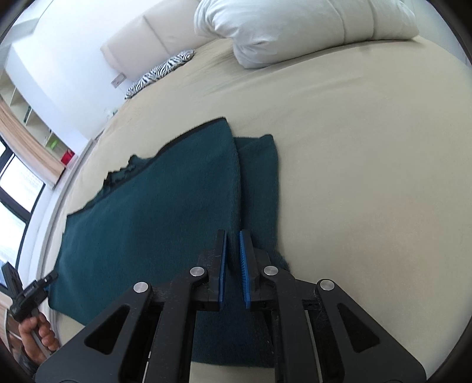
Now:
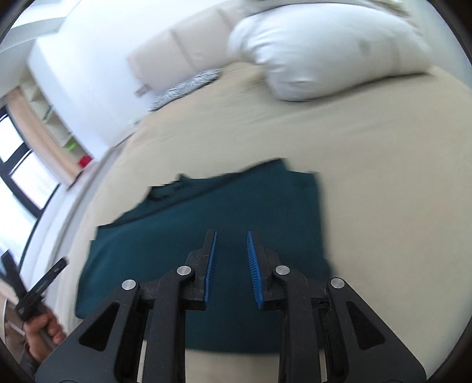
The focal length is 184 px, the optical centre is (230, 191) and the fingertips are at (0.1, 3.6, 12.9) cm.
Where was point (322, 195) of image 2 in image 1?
[276, 163]
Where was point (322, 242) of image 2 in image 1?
[276, 222]
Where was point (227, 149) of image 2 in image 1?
[181, 124]
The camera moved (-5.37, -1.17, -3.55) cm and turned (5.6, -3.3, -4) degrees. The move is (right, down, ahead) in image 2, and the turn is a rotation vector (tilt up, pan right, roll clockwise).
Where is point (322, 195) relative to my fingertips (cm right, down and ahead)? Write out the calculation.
Match in image 1: (276, 163)
Lens distortion: too large to triangulate
Depth by eye ≈ 20.8 cm
Right of the camera ≈ 11.4 cm
Down from the camera ≈ 0.5 cm
From the fingertips = (right, down, depth) - fingertips = (11.4, 0.5, 20.8) - (0.1, 3.6, 12.9) = (11.3, -3.1, 7.9) cm
Between the fingers? no
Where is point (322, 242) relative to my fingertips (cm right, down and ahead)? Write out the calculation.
Match in image 1: (276, 222)
Lens distortion: too large to triangulate
Depth by eye ≈ 16.3 cm
Right of the camera ≈ 9.2 cm
Down from the camera ≈ 5.2 cm
From the fingertips = (right, down, depth) - fingertips = (9.2, 5.2, 16.3) - (0.1, 3.6, 12.9) = (9.1, 1.6, 3.4) cm
Between the fingers? no
